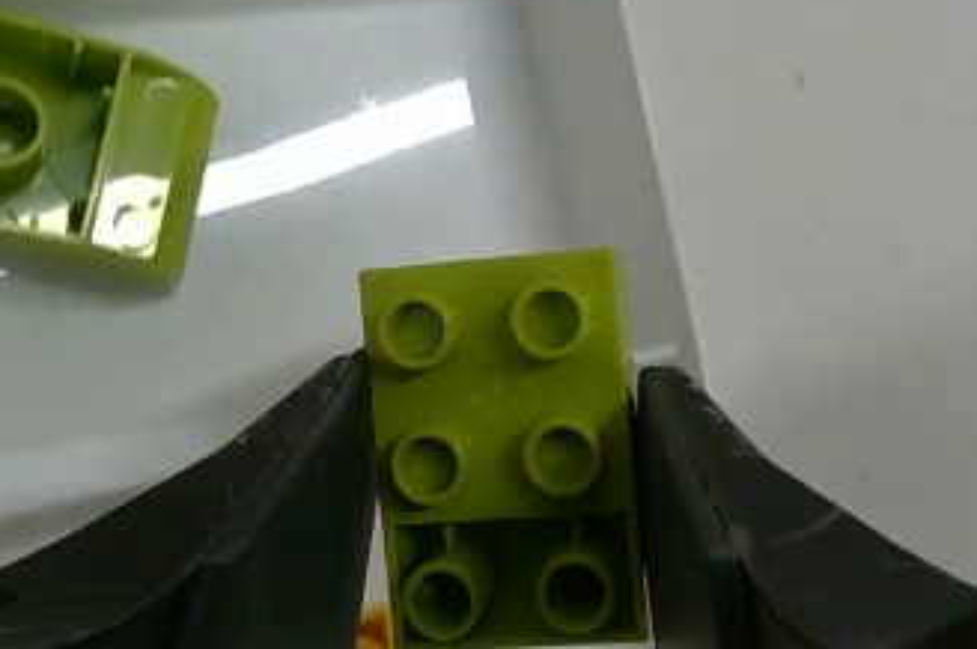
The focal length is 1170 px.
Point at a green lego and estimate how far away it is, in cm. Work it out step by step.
Position in the image: (19, 138)
Endpoints: (7, 257), (68, 33)
Size in pixels = √((68 - 7)² + (257 - 33)²) = 232 px
True size ≈ 3.4 cm
Depth = focal length · true size / size in pixels = 1170 · 3.4 / 232 = 17.1 cm
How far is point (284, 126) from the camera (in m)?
0.21
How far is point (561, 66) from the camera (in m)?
0.22
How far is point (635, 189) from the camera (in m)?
0.20
